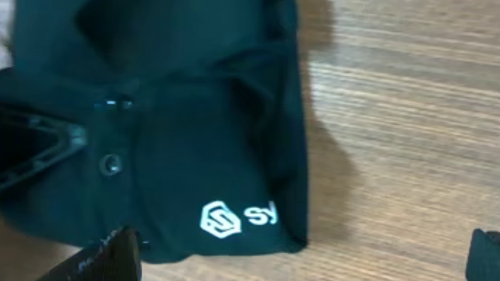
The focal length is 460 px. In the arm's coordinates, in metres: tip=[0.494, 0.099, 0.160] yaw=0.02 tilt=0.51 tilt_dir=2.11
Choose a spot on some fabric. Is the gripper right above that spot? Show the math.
Fabric: at (155, 55)
Spot straight below the gripper: (396, 149)
Error right in the picture ~ -0.130 m
Error up in the picture ~ 0.052 m
Picture right, in the arm's axes = (cos(yaw), sin(yaw)) = (cos(0.02), sin(0.02)) = (1.000, 0.020)
Picture up, in the arm's axes = (-sin(yaw), cos(yaw)) = (-0.020, 1.000)
Move = error right * picture right + error up * picture up = -0.130 * (1.000, 0.020) + 0.052 * (-0.020, 1.000) = (-0.131, 0.049) m
New position = tip + move = (0.494, 0.099) + (-0.131, 0.049) = (0.363, 0.148) m
Distance to move = sqrt((-0.131)**2 + 0.049**2) = 0.140 m
Lined up (within 0.02 m)? 0.140 >= 0.02, so no
